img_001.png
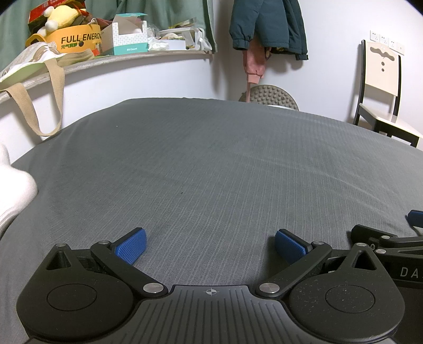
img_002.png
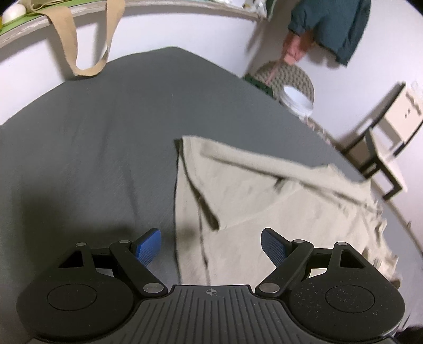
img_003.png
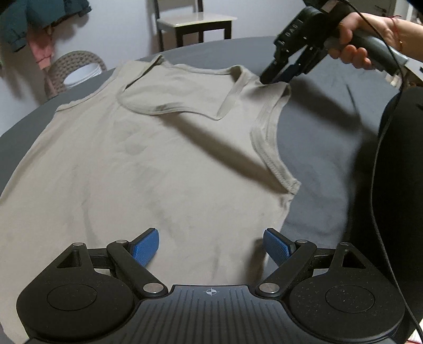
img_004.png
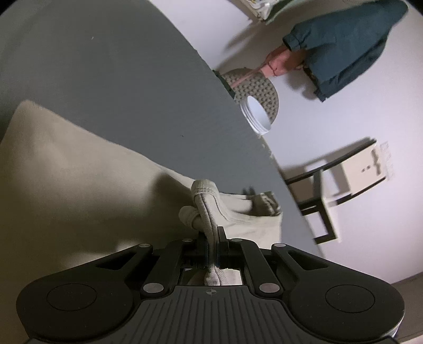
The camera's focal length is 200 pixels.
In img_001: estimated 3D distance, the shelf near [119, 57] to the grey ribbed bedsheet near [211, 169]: 53.3 cm
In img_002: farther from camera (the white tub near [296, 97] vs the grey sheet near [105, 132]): The white tub
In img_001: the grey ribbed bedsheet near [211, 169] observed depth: 21.5 cm
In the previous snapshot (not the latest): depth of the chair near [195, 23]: 85.5 cm
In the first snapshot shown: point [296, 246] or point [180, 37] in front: Point [296, 246]
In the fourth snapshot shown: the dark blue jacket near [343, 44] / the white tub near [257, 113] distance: 62.9 cm
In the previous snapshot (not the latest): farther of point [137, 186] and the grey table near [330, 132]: The grey table near [330, 132]
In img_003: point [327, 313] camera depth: 4.7 cm
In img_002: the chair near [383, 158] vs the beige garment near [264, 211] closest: The beige garment
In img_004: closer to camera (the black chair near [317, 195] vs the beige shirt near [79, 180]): The beige shirt
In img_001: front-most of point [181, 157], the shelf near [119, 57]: Point [181, 157]
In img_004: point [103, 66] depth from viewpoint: 14.8 cm
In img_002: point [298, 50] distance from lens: 95.5 cm
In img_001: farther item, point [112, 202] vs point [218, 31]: Point [218, 31]
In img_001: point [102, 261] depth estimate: 8.0 cm
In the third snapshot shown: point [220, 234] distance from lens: 17.1 cm
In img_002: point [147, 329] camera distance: 4.7 cm
